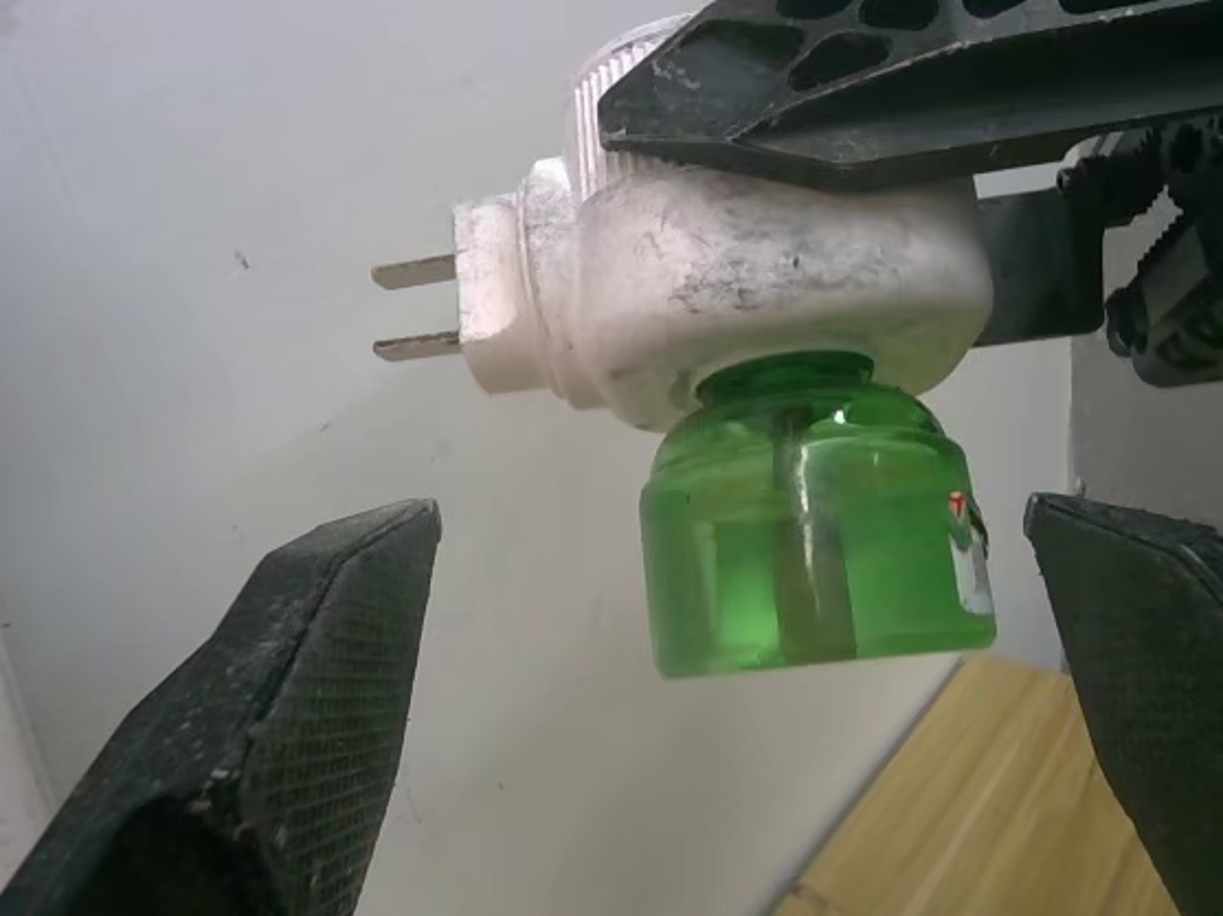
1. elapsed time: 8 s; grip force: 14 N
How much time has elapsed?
The elapsed time is 8 s.
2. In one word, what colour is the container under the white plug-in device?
Green
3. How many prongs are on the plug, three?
No, there are two prongs.
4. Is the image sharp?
It is fairly clear overall, though somewhat soft and grainy.
5. the depth at the bottle located at x=820, y=512?
The bottle located at x=820, y=512 sits about 9.8 cm away.
6. how wide the bottle located at x=820, y=512 is?
Roughly 4.0 cm.
